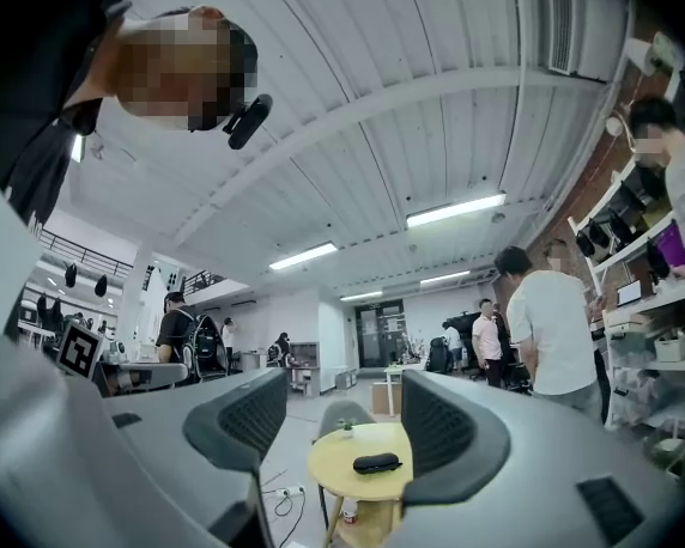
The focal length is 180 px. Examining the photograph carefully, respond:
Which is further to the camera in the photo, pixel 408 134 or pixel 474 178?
pixel 474 178

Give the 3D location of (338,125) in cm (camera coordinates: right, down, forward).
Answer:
(-3.1, -124.5, 126.6)

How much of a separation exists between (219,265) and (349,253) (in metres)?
2.929

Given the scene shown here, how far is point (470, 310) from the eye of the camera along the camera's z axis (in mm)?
5233

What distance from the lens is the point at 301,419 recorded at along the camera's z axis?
2521 millimetres

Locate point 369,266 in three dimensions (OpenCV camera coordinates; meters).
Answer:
(0.665, -0.194, 4.413)

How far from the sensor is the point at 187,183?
171.0 centimetres

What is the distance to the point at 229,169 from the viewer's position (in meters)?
1.700

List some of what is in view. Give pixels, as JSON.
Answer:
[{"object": "glasses case", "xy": [376, 463]}, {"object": "table", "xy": [338, 463]}]

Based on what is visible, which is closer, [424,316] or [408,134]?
[408,134]

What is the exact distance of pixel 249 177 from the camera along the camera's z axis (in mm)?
1670

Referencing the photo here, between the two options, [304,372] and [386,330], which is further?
[386,330]

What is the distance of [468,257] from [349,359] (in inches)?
192.07

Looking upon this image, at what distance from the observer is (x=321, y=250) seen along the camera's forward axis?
2.678m

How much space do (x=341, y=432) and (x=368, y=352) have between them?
5.407 meters

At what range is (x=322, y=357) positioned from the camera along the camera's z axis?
176.53 inches

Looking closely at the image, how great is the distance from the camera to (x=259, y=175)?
1649 millimetres

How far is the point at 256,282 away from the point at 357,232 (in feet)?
9.654
